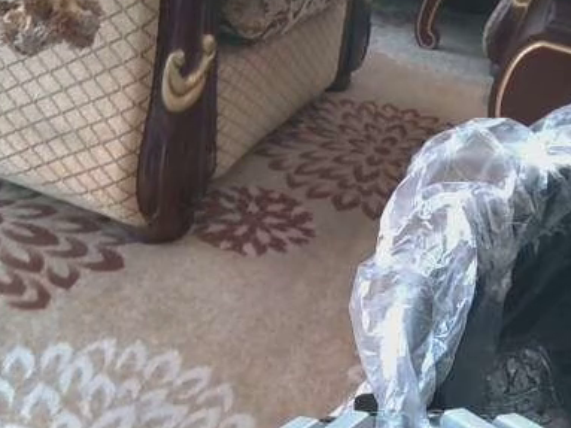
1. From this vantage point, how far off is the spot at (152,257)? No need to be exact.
0.94 m
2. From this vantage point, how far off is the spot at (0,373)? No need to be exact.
0.73 m
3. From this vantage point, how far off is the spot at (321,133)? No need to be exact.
1.38 m
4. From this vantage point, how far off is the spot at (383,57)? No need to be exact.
1.92 m
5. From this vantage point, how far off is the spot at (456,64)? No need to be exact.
1.97 m
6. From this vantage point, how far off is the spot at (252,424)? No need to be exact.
0.69 m
